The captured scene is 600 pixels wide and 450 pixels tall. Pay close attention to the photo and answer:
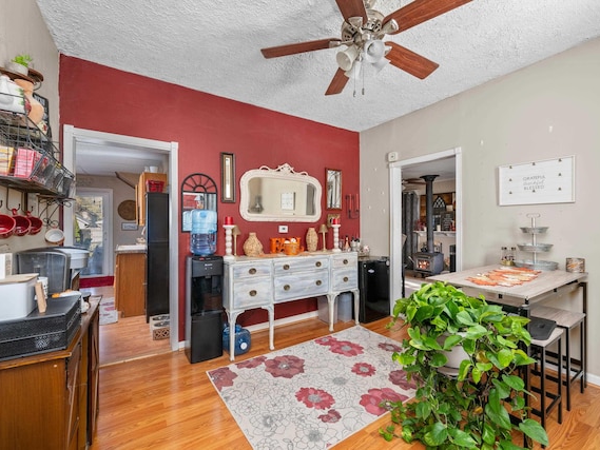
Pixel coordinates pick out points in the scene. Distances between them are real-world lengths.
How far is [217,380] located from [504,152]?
3288 mm

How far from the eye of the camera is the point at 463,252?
115 inches

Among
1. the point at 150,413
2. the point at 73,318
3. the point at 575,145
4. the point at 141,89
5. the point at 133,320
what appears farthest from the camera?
the point at 133,320

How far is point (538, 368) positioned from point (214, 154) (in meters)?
3.59

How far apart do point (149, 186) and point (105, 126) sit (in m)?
1.29

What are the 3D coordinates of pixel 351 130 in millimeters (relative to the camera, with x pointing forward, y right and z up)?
(4105, 776, 1420)

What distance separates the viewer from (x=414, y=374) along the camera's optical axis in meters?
1.58

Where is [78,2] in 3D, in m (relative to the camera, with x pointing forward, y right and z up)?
(1.74, -1.39, 1.40)

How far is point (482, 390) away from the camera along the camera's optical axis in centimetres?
143

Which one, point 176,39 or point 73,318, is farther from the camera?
point 176,39

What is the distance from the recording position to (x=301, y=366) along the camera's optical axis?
2428mm

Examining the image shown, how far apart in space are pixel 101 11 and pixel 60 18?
328 millimetres

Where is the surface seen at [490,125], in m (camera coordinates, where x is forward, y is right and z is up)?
(2.71, 1.89, 0.98)

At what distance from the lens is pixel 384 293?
3625 millimetres

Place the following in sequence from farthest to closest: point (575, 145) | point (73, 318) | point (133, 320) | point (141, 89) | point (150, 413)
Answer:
point (133, 320)
point (141, 89)
point (575, 145)
point (150, 413)
point (73, 318)

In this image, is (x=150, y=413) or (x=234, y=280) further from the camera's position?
(x=234, y=280)

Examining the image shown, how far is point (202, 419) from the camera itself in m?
1.78

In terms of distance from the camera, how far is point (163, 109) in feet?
8.89

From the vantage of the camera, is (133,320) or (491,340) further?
(133,320)

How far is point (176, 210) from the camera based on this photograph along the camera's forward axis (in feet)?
9.04

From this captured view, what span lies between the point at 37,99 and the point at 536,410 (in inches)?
138

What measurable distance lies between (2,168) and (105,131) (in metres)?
1.60

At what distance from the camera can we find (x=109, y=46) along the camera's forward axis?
2.17 metres
